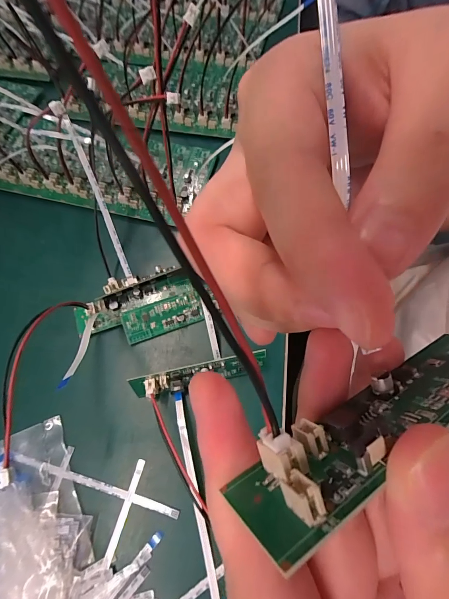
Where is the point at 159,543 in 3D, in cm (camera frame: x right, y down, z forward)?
(-3.4, 13.0, 16.8)

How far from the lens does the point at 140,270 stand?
0.242 metres

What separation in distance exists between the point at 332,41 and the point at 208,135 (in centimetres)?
23.1

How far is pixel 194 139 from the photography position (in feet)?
0.935

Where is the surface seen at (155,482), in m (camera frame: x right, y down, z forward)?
(-0.040, 0.105, 0.181)

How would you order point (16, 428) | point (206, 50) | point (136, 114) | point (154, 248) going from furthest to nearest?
point (206, 50) → point (136, 114) → point (154, 248) → point (16, 428)

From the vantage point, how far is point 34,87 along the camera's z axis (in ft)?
1.020

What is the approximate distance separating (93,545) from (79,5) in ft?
1.490

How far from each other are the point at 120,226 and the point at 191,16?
148 mm

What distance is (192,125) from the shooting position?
290mm

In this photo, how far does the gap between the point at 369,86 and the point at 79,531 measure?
230 mm

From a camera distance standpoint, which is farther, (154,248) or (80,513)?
(154,248)

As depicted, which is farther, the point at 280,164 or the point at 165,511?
the point at 165,511

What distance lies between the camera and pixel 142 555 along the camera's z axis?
167mm

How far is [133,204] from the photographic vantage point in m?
0.251

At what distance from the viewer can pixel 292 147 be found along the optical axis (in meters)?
0.068

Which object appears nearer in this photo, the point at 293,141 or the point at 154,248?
the point at 293,141

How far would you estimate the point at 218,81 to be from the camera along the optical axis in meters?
0.310

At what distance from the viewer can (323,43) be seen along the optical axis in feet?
0.252

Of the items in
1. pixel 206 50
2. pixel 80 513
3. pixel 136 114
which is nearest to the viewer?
pixel 80 513

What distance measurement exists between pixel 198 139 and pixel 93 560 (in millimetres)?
309

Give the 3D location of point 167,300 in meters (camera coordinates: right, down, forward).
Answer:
(-0.039, 0.000, 0.218)

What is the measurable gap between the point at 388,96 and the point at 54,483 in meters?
0.230
